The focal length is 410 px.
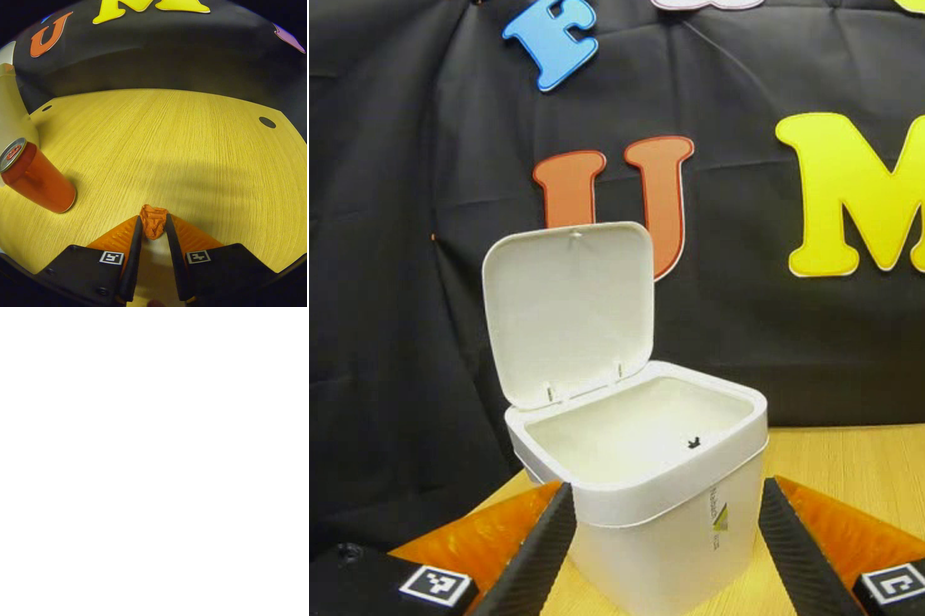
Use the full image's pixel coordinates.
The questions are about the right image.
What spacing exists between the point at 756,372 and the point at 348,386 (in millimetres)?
844

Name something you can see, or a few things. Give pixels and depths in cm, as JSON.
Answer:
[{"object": "white desktop bin", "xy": [661, 518], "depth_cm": 27.1}]

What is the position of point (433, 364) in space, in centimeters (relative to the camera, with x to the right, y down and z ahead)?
(-42.6, 14.0, 85.6)

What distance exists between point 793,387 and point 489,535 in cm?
65.8

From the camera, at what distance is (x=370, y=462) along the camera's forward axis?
2.459ft

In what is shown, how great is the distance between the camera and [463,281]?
0.855 metres

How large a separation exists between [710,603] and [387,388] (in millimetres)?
781

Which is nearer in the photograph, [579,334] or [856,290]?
[579,334]

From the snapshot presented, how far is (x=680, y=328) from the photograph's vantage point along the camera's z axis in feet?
2.310

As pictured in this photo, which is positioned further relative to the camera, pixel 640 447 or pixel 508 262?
pixel 640 447

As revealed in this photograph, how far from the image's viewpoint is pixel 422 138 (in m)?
0.779

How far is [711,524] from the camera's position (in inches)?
12.32

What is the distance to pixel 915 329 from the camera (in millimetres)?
527

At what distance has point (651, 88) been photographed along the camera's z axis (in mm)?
635

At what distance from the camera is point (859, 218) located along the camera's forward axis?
1.749 feet

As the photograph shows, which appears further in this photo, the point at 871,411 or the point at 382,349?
the point at 382,349

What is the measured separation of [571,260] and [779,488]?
31.7 centimetres

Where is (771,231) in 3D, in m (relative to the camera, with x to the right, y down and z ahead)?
(0.245, -0.142, 0.601)
